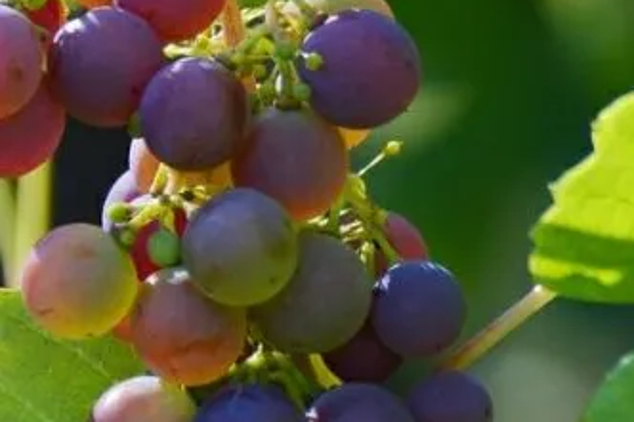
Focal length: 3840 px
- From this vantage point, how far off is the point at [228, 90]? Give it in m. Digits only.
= 0.487
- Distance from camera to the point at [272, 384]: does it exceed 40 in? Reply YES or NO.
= NO
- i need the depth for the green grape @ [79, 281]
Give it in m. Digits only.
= 0.496
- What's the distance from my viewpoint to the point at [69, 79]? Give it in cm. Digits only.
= 49.6
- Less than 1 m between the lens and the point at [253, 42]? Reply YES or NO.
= YES
